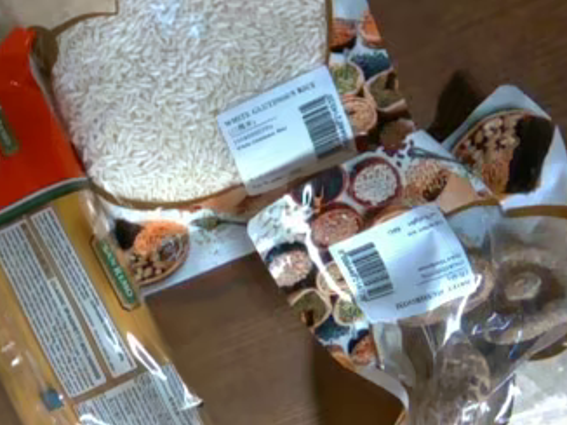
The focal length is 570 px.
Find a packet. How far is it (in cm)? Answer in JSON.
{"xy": [18, 227], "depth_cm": 22.3}
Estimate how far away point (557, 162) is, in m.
0.231
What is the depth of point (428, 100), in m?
0.260
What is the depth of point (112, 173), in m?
0.238
